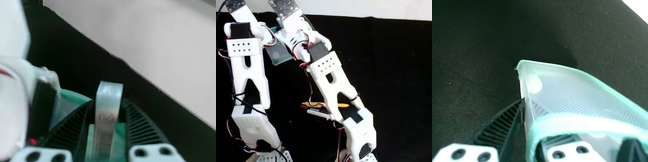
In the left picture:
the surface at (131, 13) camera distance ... 13 in.
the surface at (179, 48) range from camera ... 12 in.
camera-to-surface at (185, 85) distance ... 14 in.
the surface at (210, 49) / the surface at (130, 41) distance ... 6 in.
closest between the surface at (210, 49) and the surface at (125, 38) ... The surface at (210, 49).
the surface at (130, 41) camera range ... 14 in.
